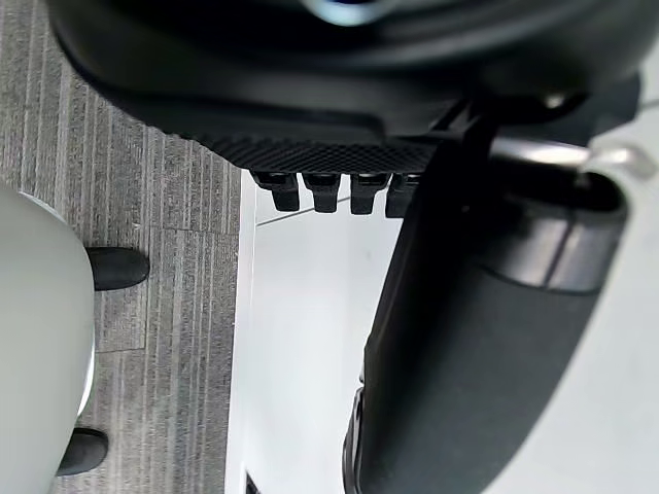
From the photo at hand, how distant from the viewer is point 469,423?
0.047 meters

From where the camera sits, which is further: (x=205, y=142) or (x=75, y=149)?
(x=75, y=149)

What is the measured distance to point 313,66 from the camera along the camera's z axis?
0.039m

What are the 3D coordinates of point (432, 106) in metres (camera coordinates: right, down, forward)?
(0.013, -0.023, 0.045)

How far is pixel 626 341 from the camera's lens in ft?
0.420

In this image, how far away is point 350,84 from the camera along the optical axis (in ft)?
0.136

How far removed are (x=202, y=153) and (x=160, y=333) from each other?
0.340 m

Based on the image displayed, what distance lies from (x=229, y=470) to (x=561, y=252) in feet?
2.423

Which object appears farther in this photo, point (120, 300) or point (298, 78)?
point (120, 300)

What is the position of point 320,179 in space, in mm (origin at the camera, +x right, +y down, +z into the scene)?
(-11, -37, 138)

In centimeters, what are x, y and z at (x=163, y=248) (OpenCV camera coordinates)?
(-32.5, -2.5, 54.6)

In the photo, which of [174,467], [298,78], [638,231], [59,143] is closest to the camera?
[298,78]

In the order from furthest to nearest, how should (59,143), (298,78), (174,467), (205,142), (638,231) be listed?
(174,467), (59,143), (638,231), (205,142), (298,78)

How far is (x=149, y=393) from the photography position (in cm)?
53.7

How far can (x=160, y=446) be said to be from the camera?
54.6 centimetres

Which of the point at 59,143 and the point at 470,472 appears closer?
the point at 470,472

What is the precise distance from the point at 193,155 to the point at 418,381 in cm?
63.8

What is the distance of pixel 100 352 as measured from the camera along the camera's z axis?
0.498m

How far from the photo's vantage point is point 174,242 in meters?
0.556

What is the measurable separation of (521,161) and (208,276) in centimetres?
61.8

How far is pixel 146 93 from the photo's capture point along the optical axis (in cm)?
4.4

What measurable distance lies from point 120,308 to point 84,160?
24.5 cm
